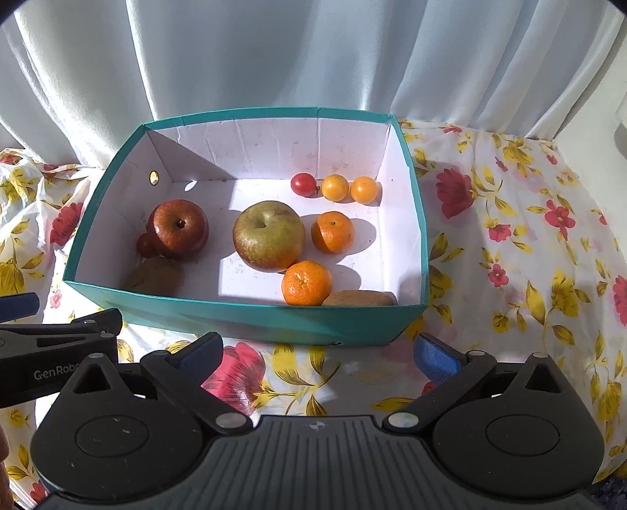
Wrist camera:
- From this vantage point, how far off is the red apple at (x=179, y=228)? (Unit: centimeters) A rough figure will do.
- I'd say 27 cm.
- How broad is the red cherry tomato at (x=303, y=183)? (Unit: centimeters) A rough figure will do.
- It's about 3 cm across.
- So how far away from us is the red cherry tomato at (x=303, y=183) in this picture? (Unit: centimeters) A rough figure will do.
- About 33 cm.
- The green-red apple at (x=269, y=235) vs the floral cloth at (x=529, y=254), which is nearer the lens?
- The green-red apple is closer.
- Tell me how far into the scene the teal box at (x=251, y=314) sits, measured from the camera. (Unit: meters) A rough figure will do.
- Around 0.19 m.
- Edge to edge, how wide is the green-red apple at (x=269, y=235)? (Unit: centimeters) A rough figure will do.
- roughly 7 cm
